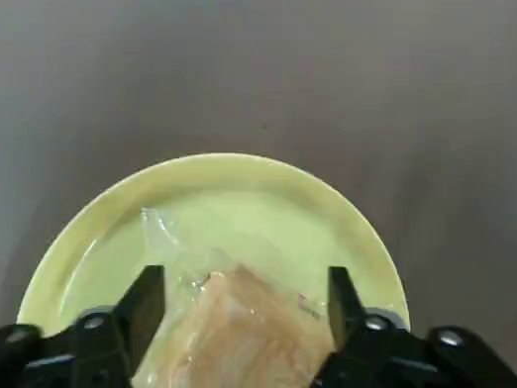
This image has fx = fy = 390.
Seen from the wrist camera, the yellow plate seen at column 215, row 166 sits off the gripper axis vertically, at 4.0 cm up.
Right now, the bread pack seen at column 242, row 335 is 4.7 cm from the gripper tips.
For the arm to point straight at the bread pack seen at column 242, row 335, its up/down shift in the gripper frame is 4.0 cm down.
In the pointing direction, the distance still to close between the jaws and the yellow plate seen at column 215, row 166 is 4.1 cm.
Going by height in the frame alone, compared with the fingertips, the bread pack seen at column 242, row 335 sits lower.
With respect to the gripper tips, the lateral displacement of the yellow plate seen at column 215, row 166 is 1.9 cm to the left.
